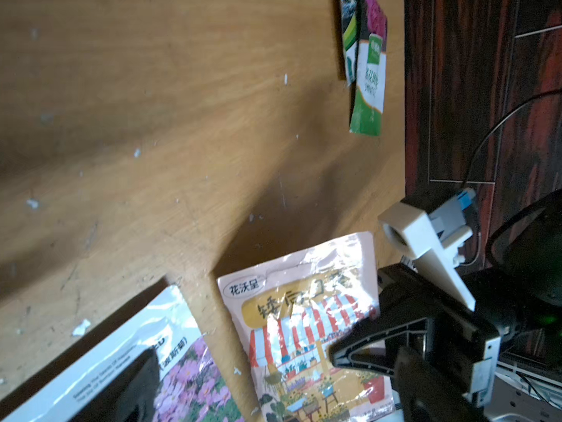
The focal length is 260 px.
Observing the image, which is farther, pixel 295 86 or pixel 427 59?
pixel 427 59

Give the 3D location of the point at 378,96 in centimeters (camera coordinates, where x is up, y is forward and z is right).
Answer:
(16.0, 39.6, 14.6)

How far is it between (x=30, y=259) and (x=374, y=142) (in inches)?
16.59

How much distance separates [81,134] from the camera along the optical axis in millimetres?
112

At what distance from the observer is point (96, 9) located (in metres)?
0.11

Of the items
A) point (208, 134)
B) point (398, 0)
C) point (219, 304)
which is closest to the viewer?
point (208, 134)

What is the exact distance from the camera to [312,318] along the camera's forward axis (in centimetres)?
18.8

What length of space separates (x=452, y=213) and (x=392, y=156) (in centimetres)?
34.8

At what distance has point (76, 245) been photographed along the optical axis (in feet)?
0.37

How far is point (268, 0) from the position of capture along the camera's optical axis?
7.64 inches

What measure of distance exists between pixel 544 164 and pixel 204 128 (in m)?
0.58

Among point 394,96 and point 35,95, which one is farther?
point 394,96

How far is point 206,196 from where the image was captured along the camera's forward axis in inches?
6.63

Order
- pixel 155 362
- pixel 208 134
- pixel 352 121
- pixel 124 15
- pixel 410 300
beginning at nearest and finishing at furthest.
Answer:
pixel 155 362
pixel 124 15
pixel 208 134
pixel 410 300
pixel 352 121

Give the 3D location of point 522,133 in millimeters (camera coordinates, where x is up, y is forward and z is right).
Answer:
(126, 463, 414)

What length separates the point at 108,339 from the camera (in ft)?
0.41

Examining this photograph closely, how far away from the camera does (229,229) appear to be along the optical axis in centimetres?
18.9

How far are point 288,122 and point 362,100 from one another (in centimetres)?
15.3

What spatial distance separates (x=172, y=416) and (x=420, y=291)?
201 mm

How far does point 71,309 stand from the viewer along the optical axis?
115 millimetres

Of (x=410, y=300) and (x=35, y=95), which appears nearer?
(x=35, y=95)

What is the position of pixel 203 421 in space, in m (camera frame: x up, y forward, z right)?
(-0.139, 0.179, -0.055)
